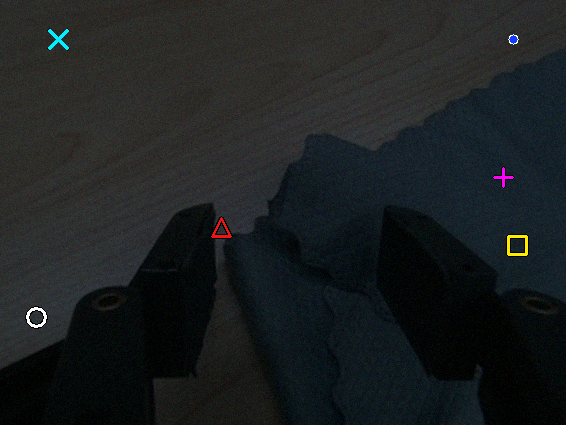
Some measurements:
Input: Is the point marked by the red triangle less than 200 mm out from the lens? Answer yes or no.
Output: Yes.
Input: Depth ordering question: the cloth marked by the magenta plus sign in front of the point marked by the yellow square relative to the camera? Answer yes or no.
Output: No.
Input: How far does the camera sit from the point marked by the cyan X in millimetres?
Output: About 150 mm.
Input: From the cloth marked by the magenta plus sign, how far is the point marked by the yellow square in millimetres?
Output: About 44 mm.
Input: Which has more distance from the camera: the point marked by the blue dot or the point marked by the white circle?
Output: The point marked by the blue dot.
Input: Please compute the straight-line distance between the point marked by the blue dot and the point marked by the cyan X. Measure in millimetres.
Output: About 198 mm.
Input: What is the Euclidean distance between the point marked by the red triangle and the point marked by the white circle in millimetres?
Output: About 59 mm.
